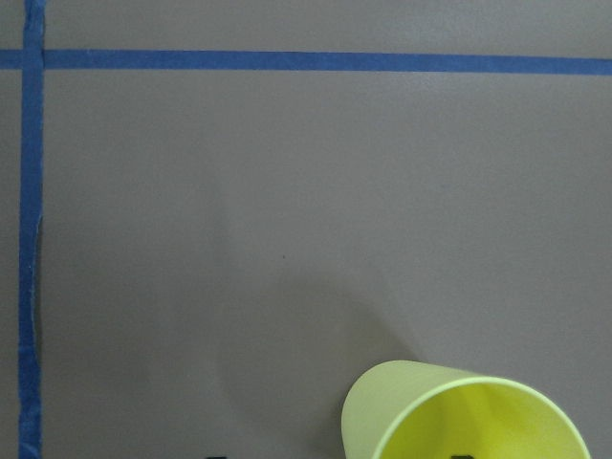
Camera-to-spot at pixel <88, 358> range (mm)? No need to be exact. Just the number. 203
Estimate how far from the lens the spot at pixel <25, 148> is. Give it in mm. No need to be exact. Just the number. 207
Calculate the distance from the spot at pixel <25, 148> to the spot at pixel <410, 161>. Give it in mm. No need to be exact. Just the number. 187
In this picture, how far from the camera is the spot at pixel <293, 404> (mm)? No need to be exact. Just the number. 212
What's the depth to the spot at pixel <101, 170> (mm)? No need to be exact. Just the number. 211
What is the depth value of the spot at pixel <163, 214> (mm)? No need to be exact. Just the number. 213
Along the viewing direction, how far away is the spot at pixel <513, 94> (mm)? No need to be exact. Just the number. 242
